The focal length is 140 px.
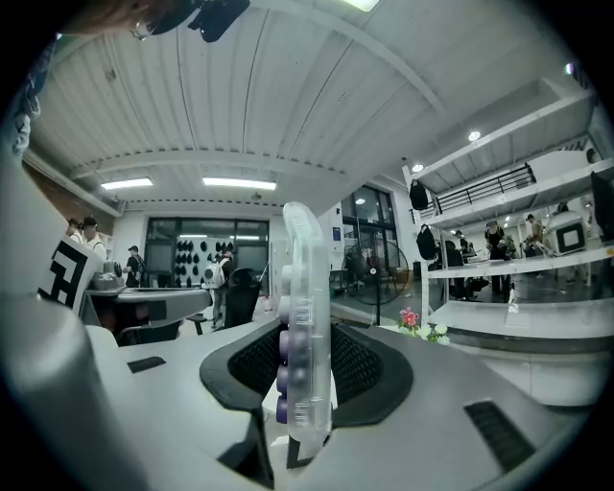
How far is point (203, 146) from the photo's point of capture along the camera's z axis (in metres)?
1.569

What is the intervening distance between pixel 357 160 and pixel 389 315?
2.674 m

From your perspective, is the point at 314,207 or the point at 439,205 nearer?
the point at 439,205

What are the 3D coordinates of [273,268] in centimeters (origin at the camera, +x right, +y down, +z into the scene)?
(-79.5, 49.8, 334.4)

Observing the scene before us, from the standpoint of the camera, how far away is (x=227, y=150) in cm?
175.0

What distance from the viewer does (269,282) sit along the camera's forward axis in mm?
3747

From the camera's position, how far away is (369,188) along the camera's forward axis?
619.8 centimetres

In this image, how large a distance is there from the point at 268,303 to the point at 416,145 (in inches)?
156.36

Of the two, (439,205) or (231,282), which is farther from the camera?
(439,205)

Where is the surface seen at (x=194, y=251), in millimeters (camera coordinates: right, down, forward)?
(-2997, 100, 3264)

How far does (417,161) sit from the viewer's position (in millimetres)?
4434

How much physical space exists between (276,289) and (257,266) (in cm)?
94.0

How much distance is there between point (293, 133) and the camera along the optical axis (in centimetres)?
163.9

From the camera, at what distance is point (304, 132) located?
163.5 centimetres

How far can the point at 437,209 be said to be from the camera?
50.02 inches

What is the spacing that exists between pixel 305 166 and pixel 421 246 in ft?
6.978

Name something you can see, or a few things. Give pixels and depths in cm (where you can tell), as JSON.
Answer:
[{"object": "standing fan", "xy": [369, 272]}, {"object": "pink bloom", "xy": [410, 317], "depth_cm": 53.0}]

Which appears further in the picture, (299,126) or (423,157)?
(423,157)
